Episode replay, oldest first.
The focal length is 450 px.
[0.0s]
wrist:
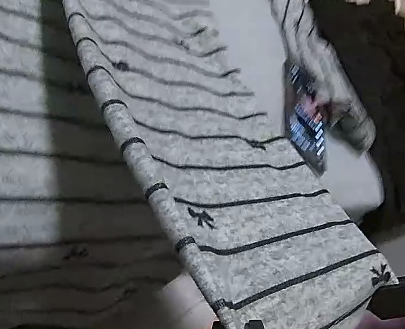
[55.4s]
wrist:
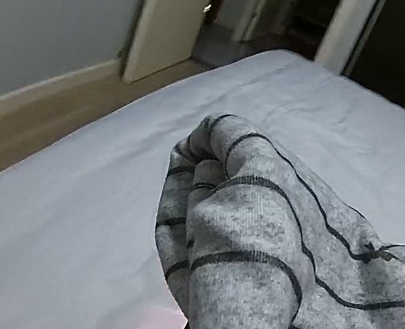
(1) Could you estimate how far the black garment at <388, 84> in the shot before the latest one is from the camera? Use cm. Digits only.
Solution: 69.8
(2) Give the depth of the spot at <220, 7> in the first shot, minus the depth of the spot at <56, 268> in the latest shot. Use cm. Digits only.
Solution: 13.7
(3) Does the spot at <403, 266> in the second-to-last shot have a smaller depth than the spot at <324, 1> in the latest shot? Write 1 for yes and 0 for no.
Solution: 1
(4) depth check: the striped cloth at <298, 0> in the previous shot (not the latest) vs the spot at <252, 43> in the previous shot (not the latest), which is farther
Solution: striped cloth at <298, 0> in the previous shot (not the latest)
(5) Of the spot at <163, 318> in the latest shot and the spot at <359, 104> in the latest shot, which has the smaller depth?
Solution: spot at <163, 318> in the latest shot
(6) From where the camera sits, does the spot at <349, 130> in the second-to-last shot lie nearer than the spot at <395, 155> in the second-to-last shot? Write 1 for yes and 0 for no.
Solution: 1
